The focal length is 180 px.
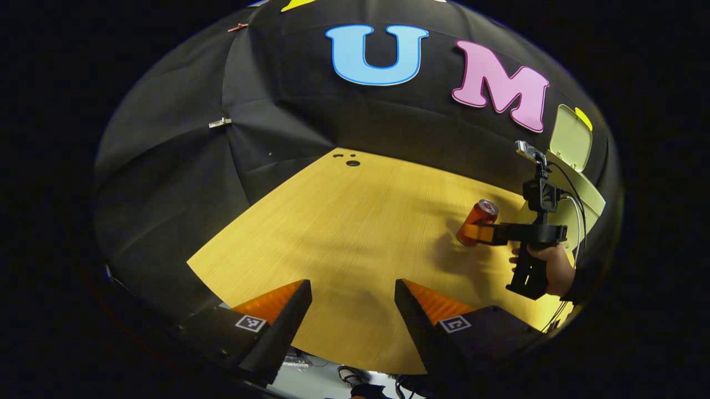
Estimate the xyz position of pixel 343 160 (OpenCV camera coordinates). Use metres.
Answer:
(-0.059, -0.195, 0.698)

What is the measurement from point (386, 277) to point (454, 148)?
549mm

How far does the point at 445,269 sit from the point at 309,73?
2.626ft

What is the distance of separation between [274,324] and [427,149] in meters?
0.692

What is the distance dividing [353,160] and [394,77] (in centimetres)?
39.8

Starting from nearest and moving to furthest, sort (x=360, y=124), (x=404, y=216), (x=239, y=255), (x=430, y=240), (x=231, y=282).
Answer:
(x=231, y=282), (x=239, y=255), (x=430, y=240), (x=404, y=216), (x=360, y=124)

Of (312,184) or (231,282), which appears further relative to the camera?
(312,184)

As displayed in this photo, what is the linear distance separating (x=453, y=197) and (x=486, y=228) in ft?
0.895

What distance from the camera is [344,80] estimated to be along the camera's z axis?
48.0 centimetres

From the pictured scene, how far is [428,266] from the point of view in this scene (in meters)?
0.311

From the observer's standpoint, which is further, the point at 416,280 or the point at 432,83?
the point at 432,83

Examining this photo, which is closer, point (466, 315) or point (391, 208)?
point (466, 315)

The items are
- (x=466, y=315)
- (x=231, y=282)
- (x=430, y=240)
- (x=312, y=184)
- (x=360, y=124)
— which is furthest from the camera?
(x=360, y=124)

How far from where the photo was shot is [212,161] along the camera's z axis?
1.642 ft

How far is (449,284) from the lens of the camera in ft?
0.894

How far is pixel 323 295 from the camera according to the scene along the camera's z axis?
0.256 meters

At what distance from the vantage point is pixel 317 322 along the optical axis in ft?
0.691

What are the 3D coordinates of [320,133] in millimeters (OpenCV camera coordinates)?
(-161, -340, 709)

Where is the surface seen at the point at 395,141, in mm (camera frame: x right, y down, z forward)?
(141, -266, 634)

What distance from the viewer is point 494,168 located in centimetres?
53.1

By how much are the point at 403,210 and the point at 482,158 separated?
0.411 meters

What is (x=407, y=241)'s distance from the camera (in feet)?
1.200

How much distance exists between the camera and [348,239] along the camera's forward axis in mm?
365
